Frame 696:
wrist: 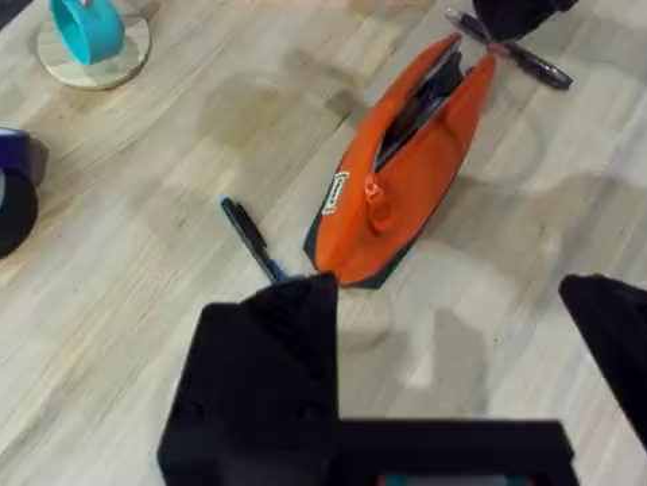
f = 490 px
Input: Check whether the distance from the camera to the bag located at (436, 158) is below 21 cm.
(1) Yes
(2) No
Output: (2)
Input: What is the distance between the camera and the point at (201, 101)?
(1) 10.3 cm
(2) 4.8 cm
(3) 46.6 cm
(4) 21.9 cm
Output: (3)
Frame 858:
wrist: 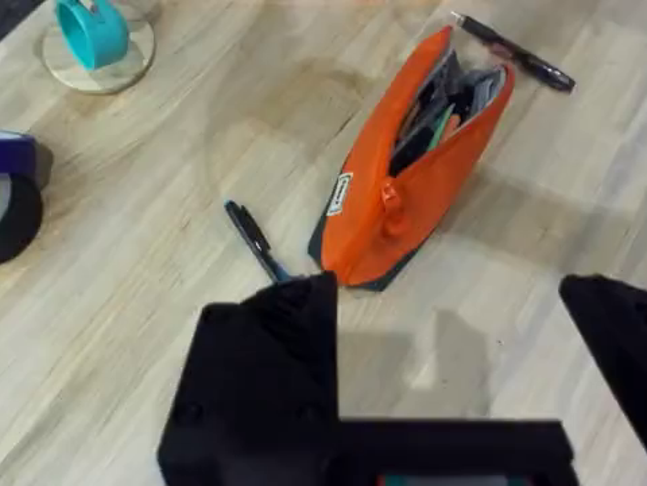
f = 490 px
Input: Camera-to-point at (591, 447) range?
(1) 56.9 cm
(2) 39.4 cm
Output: (2)
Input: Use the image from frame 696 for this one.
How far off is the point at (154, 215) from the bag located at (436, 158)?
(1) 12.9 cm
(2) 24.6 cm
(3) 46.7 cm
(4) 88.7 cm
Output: (2)
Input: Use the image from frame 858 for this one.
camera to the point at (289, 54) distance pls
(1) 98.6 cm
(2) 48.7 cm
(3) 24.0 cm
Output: (2)
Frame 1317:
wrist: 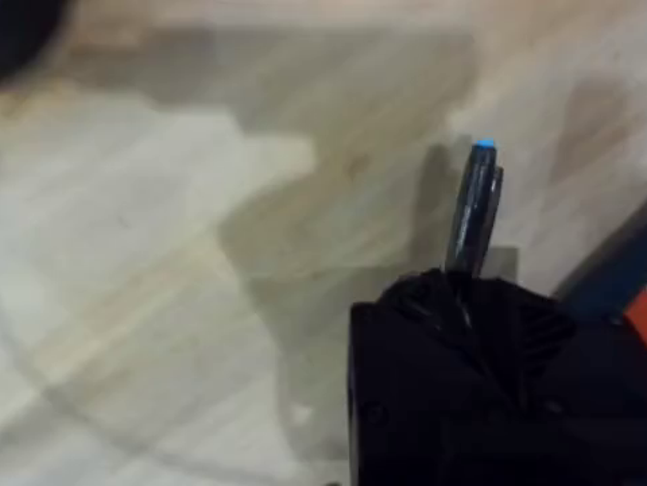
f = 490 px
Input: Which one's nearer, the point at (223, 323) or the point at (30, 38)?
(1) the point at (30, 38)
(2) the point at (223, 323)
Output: (1)
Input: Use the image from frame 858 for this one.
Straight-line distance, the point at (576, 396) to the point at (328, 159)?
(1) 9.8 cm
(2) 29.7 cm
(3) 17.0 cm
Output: (2)
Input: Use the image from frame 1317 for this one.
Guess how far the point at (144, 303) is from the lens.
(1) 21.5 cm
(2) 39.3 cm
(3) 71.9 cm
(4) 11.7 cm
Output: (1)
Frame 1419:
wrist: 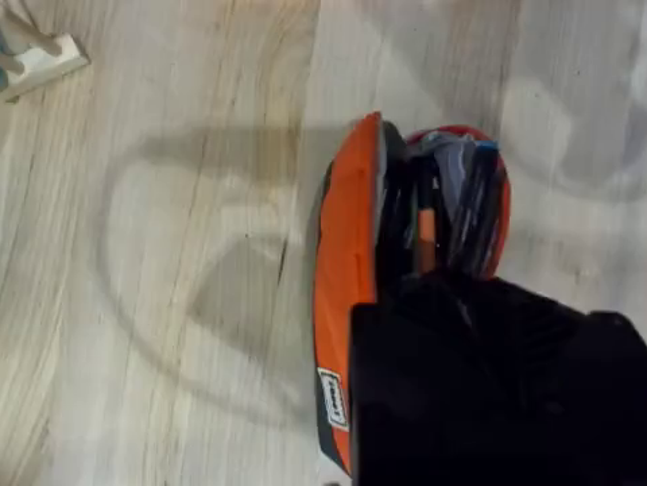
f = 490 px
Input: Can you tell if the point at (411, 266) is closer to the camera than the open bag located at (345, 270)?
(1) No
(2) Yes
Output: (1)
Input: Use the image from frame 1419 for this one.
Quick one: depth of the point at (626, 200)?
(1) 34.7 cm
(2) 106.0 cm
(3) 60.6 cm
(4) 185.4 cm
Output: (1)
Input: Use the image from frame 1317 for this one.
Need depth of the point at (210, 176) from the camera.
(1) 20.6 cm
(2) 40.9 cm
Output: (1)
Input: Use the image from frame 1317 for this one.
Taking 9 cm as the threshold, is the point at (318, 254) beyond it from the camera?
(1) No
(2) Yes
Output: (2)
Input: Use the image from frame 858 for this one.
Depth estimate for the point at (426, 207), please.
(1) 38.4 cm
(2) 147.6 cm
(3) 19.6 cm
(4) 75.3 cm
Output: (1)
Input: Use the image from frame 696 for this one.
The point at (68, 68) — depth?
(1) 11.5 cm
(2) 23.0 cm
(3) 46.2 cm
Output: (3)
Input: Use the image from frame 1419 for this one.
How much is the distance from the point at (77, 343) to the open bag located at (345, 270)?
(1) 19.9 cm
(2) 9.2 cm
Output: (1)
